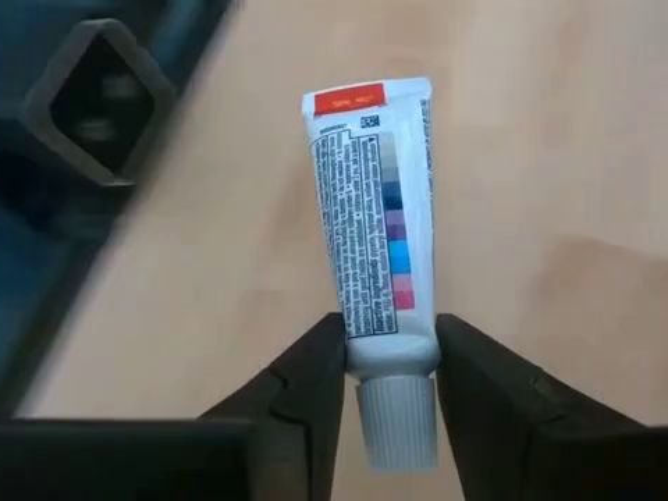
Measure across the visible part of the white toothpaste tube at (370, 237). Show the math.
Real size ≈ 8.5 cm
Endpoints: (366, 82), (378, 468)
Apparent size = √((378 - 366)² + (468 - 82)²) = 386 px
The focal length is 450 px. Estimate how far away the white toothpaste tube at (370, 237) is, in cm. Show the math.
Depth = focal length × real size / apparent size = 450 × 8.5 / 386 = 9.9 cm
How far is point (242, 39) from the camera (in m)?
0.190
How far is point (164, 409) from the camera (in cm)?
14.2
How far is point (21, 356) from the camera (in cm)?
15.2
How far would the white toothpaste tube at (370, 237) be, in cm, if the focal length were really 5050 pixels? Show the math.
Depth = focal length × real size / apparent size = 5050 × 8.5 / 386 = 111.2 cm
